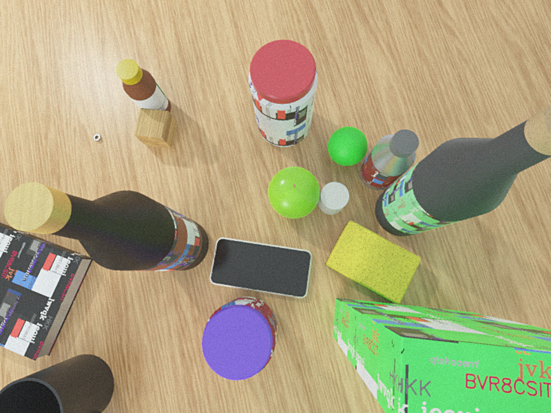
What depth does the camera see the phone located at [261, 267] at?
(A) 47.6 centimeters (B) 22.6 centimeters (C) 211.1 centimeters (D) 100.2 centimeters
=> (A)
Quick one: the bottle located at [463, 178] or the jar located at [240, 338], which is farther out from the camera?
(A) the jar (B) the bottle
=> (A)
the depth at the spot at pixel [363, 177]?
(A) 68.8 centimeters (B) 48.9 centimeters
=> (B)
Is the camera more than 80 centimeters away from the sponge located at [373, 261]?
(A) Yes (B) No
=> (B)
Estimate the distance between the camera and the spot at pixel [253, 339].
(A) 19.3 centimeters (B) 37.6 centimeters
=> (B)
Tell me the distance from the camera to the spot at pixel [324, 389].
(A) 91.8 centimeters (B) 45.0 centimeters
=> (B)
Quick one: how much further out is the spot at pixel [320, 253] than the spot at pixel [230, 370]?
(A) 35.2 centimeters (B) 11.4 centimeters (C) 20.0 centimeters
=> (B)
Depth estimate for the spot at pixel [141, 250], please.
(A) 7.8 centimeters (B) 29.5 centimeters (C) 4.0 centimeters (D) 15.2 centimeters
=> (B)
